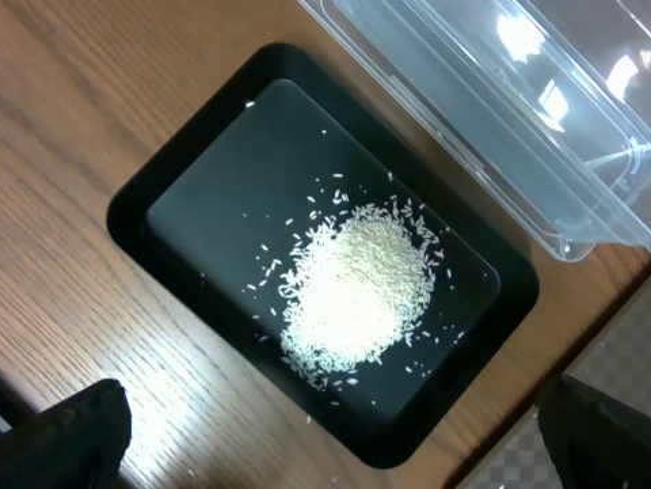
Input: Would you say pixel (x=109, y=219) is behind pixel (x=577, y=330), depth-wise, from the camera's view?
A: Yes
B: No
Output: B
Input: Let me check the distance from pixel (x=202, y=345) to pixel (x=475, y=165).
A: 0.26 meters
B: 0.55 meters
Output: A
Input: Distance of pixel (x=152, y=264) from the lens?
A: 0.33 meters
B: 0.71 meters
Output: A
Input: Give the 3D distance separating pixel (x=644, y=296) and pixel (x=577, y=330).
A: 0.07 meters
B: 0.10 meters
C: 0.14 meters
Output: A
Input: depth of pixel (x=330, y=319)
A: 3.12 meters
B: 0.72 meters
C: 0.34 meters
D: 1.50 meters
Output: C
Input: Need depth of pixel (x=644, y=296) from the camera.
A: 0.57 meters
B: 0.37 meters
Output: B
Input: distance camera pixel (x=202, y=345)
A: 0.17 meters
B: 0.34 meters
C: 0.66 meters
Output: B
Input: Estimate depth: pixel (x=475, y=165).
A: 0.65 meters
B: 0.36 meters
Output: B
